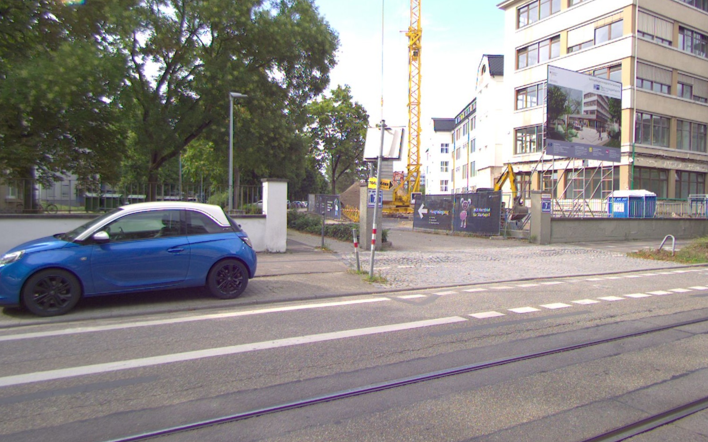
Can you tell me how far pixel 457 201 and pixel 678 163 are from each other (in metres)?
27.9

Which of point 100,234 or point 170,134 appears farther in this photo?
point 170,134

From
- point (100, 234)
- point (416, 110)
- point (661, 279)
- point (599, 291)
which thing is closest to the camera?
point (100, 234)

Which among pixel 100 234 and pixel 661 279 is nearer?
pixel 100 234

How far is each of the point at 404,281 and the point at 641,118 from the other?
142 ft

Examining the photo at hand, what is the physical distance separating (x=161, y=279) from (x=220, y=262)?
0.89 m

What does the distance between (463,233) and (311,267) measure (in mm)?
11723

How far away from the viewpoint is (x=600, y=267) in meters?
11.6

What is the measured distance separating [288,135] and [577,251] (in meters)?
12.6

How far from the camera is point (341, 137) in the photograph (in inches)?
1736

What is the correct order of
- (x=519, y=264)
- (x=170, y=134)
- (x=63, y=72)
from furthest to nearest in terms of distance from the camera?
(x=170, y=134) → (x=63, y=72) → (x=519, y=264)

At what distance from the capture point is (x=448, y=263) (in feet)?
38.0

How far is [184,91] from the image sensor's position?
59.1ft

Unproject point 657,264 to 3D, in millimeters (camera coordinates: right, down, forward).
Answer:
(8554, 1172, 12715)

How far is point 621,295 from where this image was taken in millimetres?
7532

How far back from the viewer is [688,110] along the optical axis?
38377 mm

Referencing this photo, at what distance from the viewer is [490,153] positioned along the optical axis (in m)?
57.2

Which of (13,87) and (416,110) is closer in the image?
(13,87)

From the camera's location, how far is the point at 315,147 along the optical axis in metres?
42.2

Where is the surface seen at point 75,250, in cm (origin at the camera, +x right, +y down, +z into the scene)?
(-378, 38, 646)

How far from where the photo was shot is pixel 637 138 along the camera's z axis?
3550cm

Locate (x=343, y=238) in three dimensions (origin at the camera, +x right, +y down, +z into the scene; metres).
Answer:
(-0.34, 0.57, 15.45)

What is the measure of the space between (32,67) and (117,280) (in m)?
11.9
